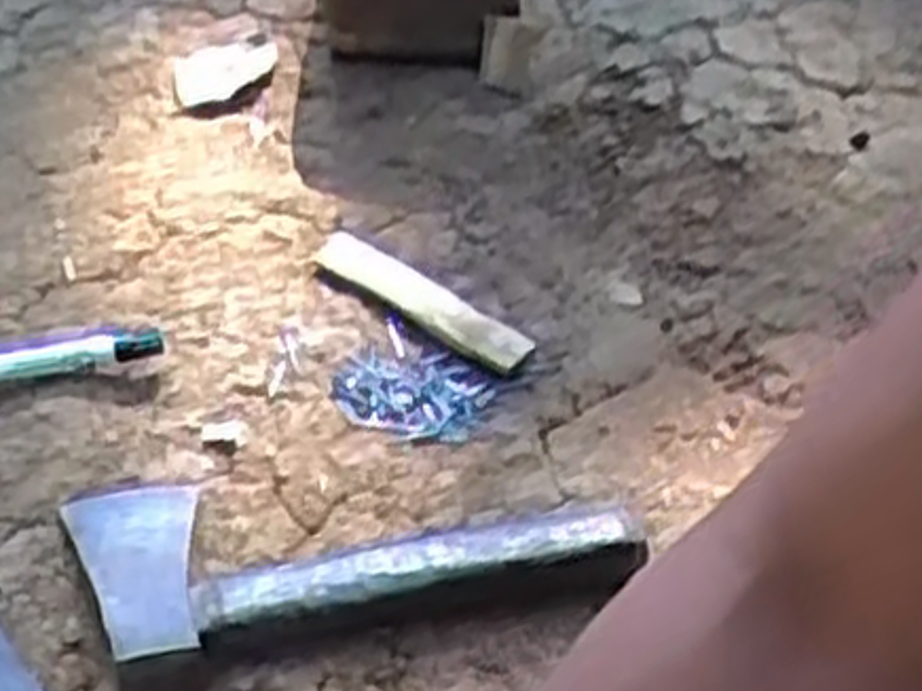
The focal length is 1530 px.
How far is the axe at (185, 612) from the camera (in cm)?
72.9
